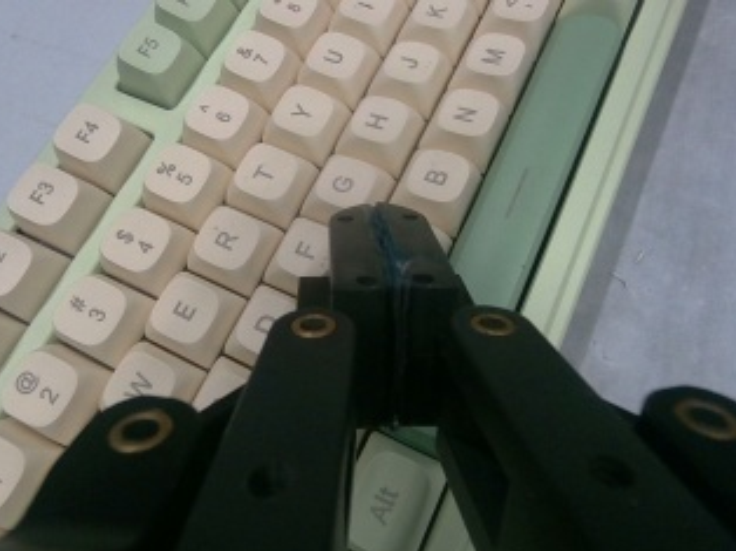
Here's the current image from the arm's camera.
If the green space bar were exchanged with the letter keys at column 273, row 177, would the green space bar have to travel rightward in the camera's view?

no

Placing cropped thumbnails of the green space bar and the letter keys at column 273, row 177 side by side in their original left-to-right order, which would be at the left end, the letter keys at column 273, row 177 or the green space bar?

the letter keys

